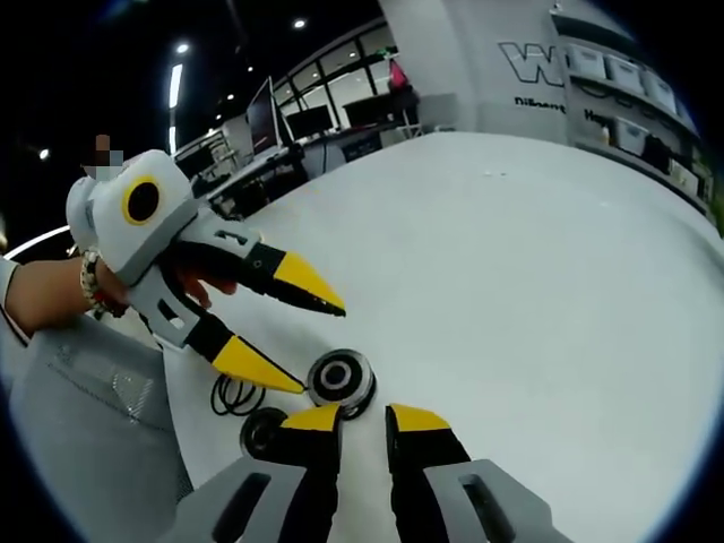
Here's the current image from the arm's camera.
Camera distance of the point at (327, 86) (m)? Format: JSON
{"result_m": 2.926}
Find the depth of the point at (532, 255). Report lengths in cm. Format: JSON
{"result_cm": 19.3}
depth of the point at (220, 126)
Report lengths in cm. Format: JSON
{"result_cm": 355.2}
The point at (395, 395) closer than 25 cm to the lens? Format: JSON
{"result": true}
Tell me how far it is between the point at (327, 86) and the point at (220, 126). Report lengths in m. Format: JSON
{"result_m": 2.553}
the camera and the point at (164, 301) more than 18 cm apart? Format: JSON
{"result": false}
